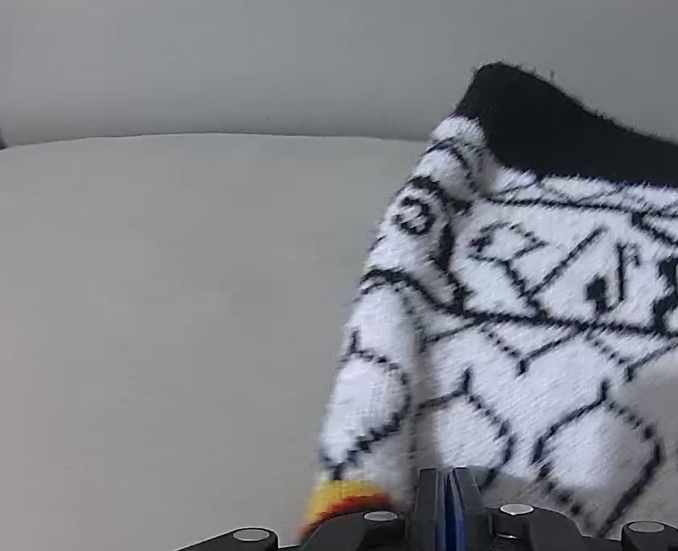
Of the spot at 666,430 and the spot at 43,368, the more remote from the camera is the spot at 43,368.
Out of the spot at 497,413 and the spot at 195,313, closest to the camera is the spot at 497,413.
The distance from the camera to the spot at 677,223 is 8.9 in.
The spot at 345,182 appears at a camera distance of 12.2 in.
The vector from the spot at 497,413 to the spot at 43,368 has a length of 7.4 in.
